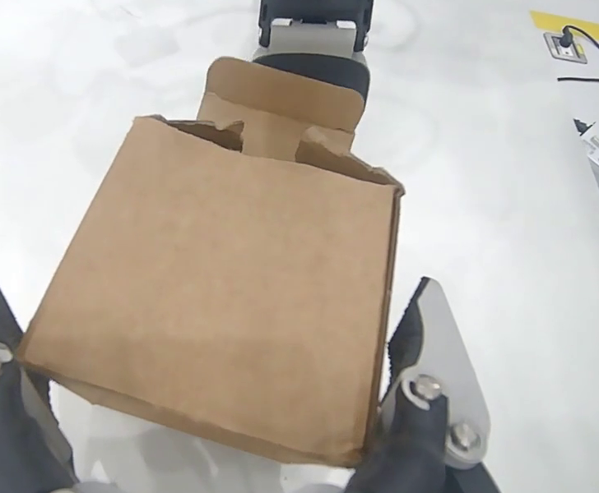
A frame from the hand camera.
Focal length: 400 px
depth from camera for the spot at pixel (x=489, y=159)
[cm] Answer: 26.3 cm
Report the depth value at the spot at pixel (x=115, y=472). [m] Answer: 0.135 m
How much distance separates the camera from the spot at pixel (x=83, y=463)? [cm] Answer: 13.3 cm
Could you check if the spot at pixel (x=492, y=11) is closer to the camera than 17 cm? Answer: Nope
